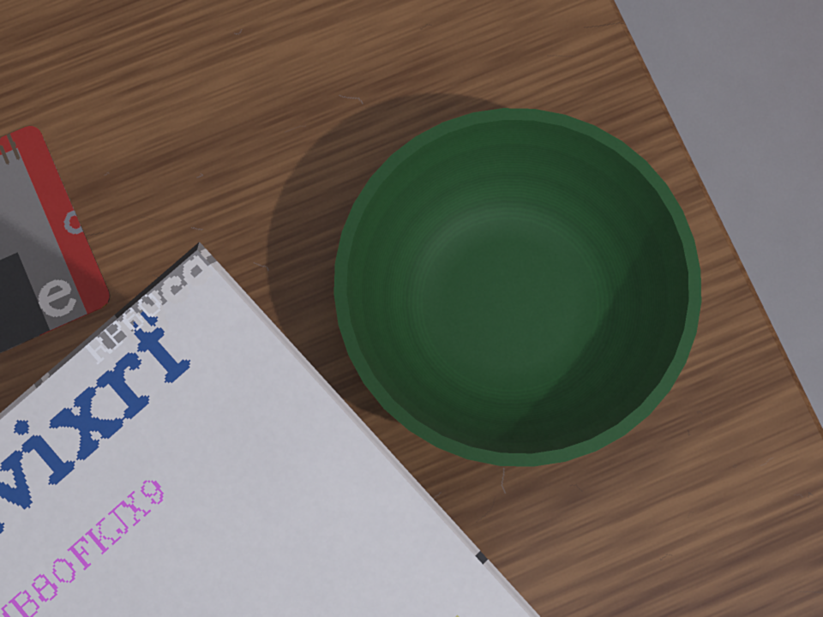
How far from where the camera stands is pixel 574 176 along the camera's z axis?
312 mm

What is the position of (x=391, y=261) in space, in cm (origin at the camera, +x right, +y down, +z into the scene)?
(-0.5, -1.2, 31.2)

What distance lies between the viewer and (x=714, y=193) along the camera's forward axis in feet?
3.99

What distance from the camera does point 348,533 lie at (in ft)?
0.42

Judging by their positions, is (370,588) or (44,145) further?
(44,145)

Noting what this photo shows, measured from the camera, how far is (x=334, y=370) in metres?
0.32

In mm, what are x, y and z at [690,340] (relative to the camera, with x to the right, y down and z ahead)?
(65, 7, 290)

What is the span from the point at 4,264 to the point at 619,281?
15.9 cm

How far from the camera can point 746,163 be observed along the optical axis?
1223 mm

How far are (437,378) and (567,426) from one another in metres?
0.04

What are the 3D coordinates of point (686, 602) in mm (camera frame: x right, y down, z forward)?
(68, 72, 306)

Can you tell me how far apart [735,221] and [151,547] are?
1.14 m

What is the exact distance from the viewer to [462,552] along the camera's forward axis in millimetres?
129

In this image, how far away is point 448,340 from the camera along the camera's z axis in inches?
12.42

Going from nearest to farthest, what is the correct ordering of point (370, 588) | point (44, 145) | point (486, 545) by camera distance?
point (370, 588)
point (486, 545)
point (44, 145)

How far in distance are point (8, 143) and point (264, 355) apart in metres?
0.22

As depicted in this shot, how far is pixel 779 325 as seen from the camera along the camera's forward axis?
119.1cm

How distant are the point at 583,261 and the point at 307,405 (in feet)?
0.65

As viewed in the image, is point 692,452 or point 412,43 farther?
point 412,43

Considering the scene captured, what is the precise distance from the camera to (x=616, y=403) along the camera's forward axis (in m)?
0.30

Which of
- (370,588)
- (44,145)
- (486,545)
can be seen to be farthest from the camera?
(44,145)

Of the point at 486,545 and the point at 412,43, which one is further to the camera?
the point at 412,43

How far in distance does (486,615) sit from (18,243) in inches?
9.07
